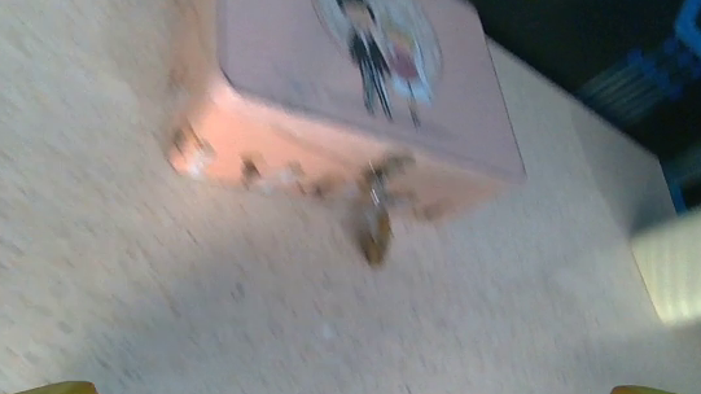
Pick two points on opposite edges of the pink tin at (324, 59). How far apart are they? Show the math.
Actual span ≈ 24.7 cm
Edges: (175, 33), (500, 90)
Span in pixels = √((500 − 175)² + (90 − 33)²) = 330 px
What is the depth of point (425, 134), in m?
0.323
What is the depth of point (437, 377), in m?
0.364
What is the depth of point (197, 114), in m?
0.269
